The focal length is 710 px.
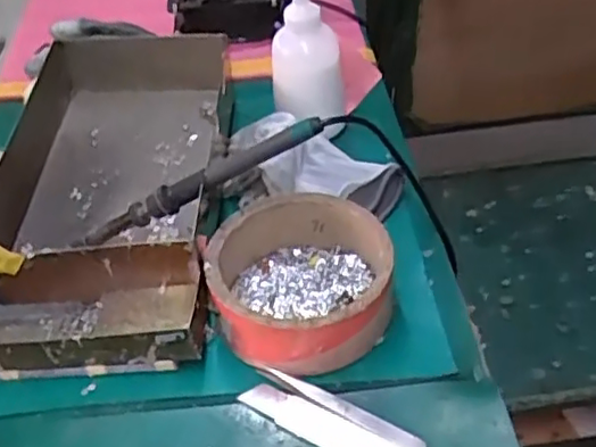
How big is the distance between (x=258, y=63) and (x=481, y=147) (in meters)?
0.84

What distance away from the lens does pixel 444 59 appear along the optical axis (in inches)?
47.34

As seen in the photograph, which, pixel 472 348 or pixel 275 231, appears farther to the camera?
pixel 275 231

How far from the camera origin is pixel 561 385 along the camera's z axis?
41.90 inches

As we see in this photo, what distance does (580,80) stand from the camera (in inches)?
49.73

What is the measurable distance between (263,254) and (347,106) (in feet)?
0.66

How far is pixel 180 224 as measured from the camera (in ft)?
1.81

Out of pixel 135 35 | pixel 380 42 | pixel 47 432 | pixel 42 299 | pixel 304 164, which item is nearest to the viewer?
pixel 47 432

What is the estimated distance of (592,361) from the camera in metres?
1.09

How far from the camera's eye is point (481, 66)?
126.2 centimetres

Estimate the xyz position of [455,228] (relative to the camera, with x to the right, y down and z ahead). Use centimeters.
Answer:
(29.7, 0.9, 133.3)

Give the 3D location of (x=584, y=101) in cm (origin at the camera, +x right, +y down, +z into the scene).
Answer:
(53.9, -22.9, 133.3)

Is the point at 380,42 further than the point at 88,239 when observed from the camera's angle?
Yes

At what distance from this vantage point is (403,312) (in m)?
0.49

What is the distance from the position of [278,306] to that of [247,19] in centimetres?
37.4

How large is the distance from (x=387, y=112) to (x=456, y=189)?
2.569ft

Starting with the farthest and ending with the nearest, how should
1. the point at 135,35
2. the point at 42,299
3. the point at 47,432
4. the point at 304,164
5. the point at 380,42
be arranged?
the point at 380,42
the point at 135,35
the point at 304,164
the point at 42,299
the point at 47,432

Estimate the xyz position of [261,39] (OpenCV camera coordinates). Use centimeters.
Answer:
(-3.8, -19.1, 73.5)

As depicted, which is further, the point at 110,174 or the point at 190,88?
the point at 190,88

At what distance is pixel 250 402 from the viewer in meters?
0.45

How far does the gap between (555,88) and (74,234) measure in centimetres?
99.6

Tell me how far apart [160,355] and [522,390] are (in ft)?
2.50

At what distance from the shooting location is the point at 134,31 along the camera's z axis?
668 mm
